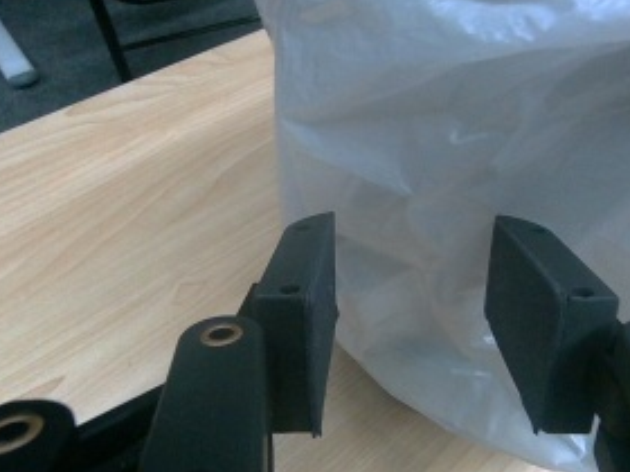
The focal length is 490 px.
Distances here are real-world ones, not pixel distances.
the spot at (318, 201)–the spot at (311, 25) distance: 3.2 cm
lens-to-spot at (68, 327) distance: 27.7 cm
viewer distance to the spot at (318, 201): 9.8 cm
